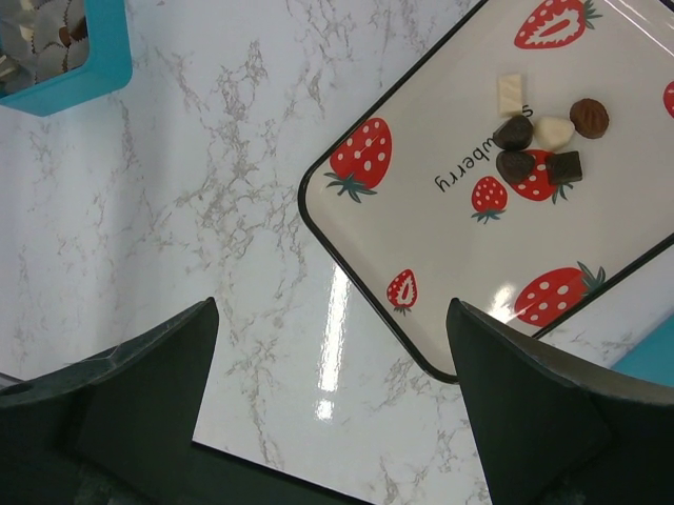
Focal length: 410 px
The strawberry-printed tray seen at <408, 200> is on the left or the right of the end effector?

right

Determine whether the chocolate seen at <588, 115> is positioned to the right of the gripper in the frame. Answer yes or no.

Yes.

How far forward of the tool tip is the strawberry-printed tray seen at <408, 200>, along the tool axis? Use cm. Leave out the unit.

22.5

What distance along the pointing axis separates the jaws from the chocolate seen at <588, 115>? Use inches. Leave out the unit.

9.1

